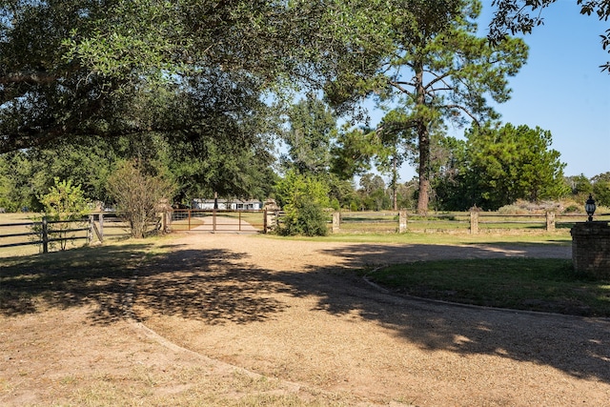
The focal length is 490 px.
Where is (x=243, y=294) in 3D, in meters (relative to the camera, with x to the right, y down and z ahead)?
(-1.21, 1.78, 9.68)

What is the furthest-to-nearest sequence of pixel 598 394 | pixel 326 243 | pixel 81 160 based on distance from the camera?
1. pixel 81 160
2. pixel 326 243
3. pixel 598 394

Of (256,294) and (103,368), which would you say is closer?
(103,368)

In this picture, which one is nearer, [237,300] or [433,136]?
[237,300]

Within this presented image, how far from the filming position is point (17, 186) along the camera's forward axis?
2709 inches

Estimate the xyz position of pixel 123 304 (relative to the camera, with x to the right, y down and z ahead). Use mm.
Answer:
(-3156, 1756, 8547)

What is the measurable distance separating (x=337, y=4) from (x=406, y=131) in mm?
29582

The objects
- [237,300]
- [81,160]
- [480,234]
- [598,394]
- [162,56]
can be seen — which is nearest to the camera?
[598,394]

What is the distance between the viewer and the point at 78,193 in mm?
21297

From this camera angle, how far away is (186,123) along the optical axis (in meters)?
10.6

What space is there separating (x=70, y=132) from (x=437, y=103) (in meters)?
26.7

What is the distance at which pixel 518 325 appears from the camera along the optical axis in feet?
23.2

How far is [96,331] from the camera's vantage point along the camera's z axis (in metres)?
6.76

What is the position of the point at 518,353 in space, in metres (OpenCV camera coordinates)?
(2.51, 1.76, 5.79)

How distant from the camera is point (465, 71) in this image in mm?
29219

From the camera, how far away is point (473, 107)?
32219mm

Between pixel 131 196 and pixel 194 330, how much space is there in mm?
18172

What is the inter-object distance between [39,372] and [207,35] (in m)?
4.98

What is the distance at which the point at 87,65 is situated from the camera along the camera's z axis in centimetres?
655

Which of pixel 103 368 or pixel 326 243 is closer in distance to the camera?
pixel 103 368

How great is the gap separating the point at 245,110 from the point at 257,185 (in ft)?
166

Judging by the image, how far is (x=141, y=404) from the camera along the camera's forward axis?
4.19 metres

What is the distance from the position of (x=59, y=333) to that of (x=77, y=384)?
2.37 metres
